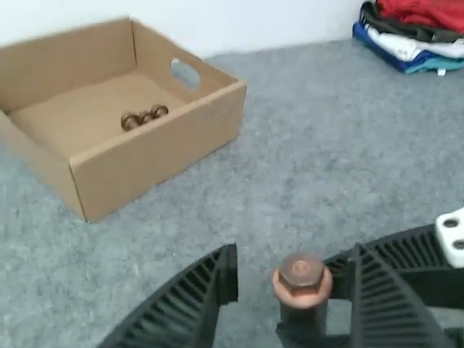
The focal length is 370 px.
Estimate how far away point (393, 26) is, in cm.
60.6
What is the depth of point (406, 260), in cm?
14.5
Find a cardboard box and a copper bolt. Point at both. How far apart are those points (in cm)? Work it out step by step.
Cardboard box: at (154, 160), depth ≈ 32.5 cm
Copper bolt: at (302, 280), depth ≈ 12.5 cm
Gap across the image ≈ 12.2 cm
Depth gap = 32.5 − 12.5 = 20.0 cm
Total distance = √(gap across the image² + depth gap²) = √(12.2² + 20.0²) = 23.4 cm
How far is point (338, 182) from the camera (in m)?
0.390
